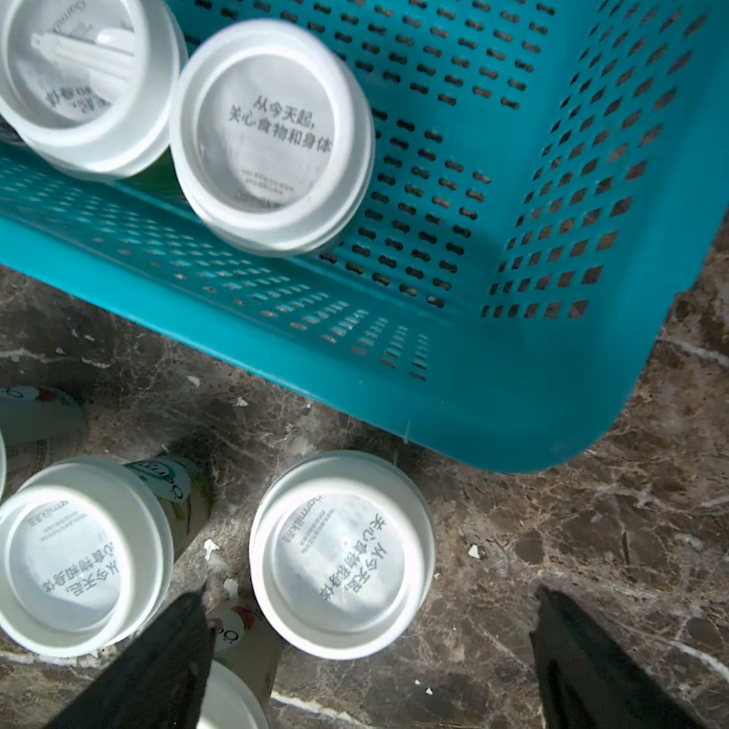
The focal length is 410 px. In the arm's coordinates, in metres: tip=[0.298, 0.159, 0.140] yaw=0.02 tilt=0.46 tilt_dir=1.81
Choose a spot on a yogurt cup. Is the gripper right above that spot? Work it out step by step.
Yogurt cup: at (342, 527)
Where the gripper would land: (384, 521)
Error right in the image ≈ -0.016 m
Error up in the image ≈ -0.006 m
Image right, in the arm's axes = (cos(yaw), sin(yaw)) = (cos(0.02), sin(0.02)) = (1.000, 0.020)
Image up, in the arm's axes = (-sin(yaw), cos(yaw)) = (-0.020, 1.000)
Move = error right × image right + error up × image up = -0.016 × (1.000, 0.020) + (-0.006) × (-0.020, 1.000) = (-0.016, -0.006) m
Target = tip + move = (0.298, 0.159) + (-0.016, -0.006) = (0.282, 0.153) m
Distance to move = √((-0.016)² + (-0.006)²) = 0.017 m
Lined up (within 0.02 m)? 0.017 < 0.02, so yes
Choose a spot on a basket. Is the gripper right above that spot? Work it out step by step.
Basket: at (568, 123)
Where the gripper would land: (384, 521)
Error right in the image ≈ 0.076 m
Error up in the image ≈ 0.152 m
Image right, in the arm's axes = (cos(yaw), sin(yaw)) = (cos(0.02), sin(0.02)) = (1.000, 0.020)
Image up, in the arm's axes = (-sin(yaw), cos(yaw)) = (-0.020, 1.000)
Move = error right × image right + error up × image up = 0.076 × (1.000, 0.020) + 0.152 × (-0.020, 1.000) = (0.073, 0.154) m
Target = tip + move = (0.298, 0.159) + (0.073, 0.154) = (0.371, 0.313) m
Distance to move = √(0.073² + 0.154²) = 0.170 m
Lined up (within 0.02 m)? 0.170 ≥ 0.02, so no
